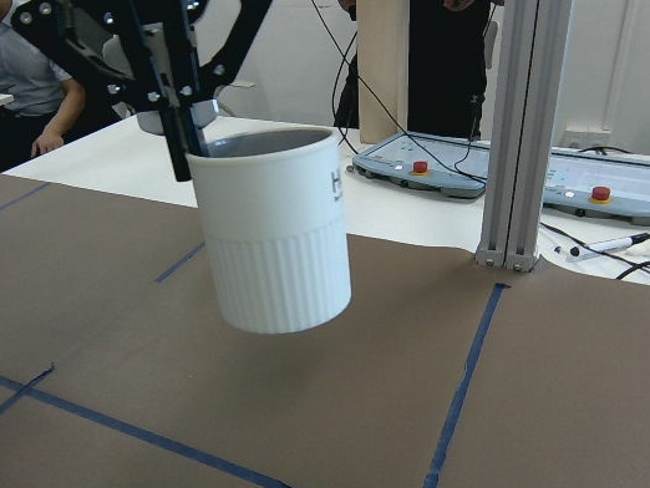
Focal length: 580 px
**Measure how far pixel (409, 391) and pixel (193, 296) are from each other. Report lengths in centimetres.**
29

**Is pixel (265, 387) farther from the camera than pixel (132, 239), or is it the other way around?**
pixel (132, 239)

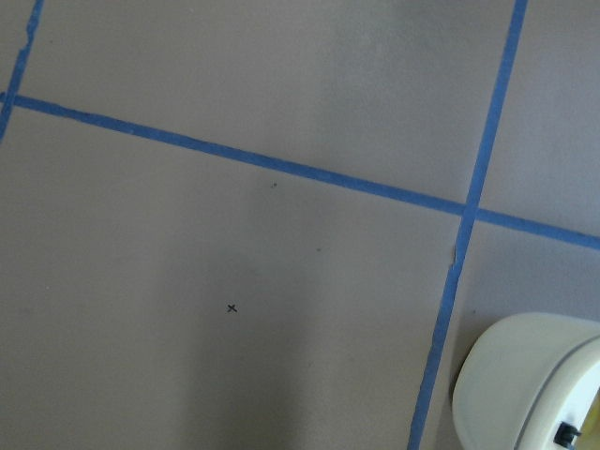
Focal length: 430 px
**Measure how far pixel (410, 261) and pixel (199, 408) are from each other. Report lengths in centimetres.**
21

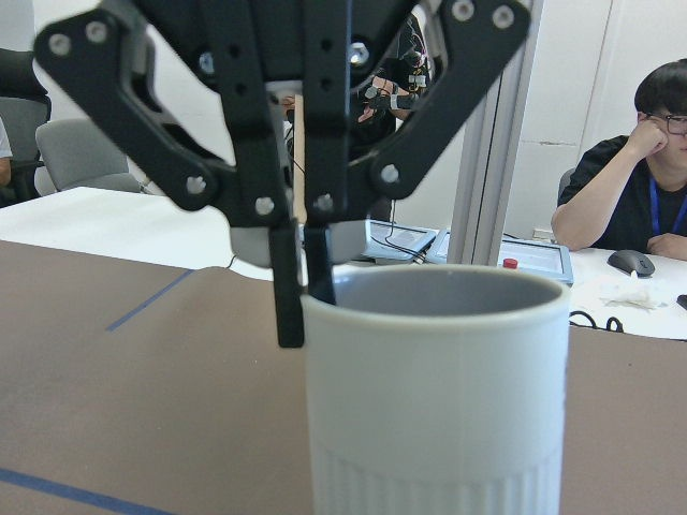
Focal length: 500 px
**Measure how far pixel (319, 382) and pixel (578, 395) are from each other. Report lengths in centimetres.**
46

